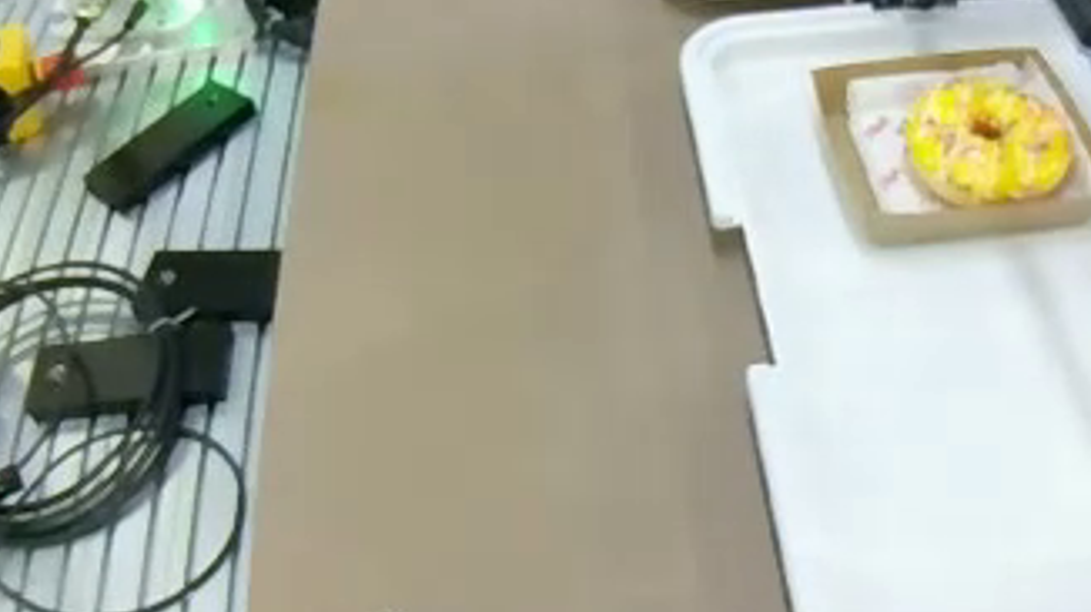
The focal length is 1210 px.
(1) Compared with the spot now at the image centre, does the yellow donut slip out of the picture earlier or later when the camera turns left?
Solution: earlier
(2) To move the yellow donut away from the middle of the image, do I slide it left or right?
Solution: right
